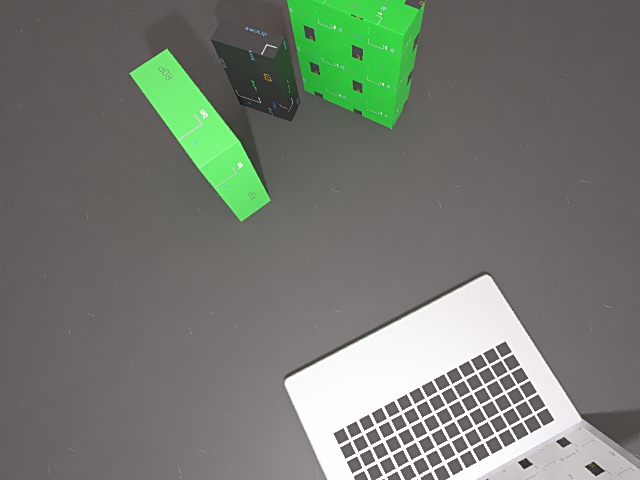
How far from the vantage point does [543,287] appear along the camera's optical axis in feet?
2.056

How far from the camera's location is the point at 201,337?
64.9cm

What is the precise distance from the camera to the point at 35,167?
2.477ft

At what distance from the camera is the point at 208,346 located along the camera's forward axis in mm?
644

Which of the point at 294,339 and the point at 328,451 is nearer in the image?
the point at 328,451

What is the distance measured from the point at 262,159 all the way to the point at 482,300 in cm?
40.1

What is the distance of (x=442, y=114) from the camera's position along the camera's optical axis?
2.351 feet

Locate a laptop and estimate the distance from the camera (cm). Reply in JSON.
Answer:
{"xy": [450, 402], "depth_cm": 58.3}

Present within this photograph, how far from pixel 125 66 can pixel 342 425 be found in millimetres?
710

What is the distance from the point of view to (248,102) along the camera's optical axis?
2.408 ft

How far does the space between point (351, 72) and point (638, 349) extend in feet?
1.793

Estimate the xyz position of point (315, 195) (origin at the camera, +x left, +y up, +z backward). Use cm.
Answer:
(0.7, 7.0, -69.6)

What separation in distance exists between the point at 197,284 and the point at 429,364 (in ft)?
1.173

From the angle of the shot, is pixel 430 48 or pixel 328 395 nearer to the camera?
pixel 328 395

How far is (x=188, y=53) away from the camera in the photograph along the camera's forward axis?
2.606ft

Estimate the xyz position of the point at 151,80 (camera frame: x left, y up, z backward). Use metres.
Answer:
(0.210, 0.199, -0.550)

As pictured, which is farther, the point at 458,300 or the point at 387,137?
the point at 387,137

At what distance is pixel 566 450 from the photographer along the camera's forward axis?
53.3cm
